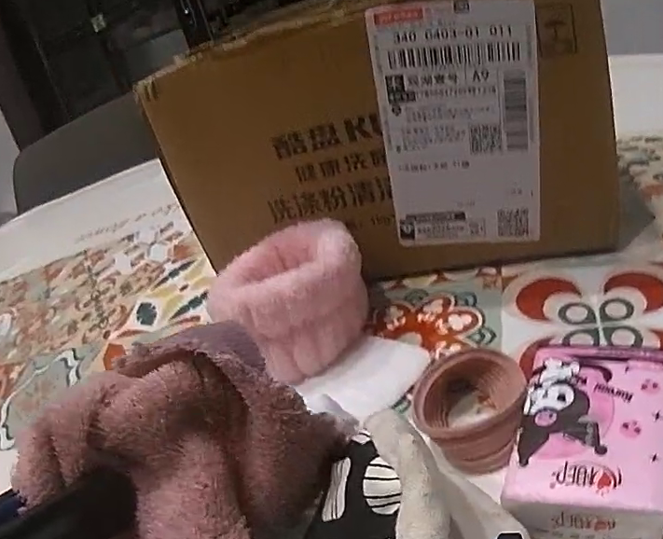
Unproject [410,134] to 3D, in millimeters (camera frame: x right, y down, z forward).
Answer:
(35, -65, 267)

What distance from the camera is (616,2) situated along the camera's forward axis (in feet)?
4.03

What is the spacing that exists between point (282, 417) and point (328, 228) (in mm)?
147

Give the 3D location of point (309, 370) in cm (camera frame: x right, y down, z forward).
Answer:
(-1.0, 4.5, 25.9)

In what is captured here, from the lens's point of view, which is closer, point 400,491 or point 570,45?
point 400,491

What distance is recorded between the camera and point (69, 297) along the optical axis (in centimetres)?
49.7

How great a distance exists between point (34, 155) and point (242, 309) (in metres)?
0.92

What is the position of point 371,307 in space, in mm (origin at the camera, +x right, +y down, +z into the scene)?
(21, 20, 303)

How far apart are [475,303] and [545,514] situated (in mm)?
140

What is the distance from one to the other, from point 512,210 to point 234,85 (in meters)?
0.15

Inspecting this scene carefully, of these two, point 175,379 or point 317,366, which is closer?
point 175,379

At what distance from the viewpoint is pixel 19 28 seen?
1740 millimetres

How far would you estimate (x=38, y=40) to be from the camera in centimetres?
177.3

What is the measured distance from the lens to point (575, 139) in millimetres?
249

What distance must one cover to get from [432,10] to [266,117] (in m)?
0.09

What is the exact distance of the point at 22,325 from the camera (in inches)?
19.41

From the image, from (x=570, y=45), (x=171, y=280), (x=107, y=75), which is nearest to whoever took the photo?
(x=570, y=45)

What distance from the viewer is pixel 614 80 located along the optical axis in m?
0.54

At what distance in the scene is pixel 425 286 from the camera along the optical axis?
30.5 centimetres

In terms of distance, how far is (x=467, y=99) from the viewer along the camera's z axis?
251 mm

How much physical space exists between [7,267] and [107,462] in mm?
692

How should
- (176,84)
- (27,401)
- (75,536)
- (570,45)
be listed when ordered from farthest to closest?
(27,401), (176,84), (570,45), (75,536)
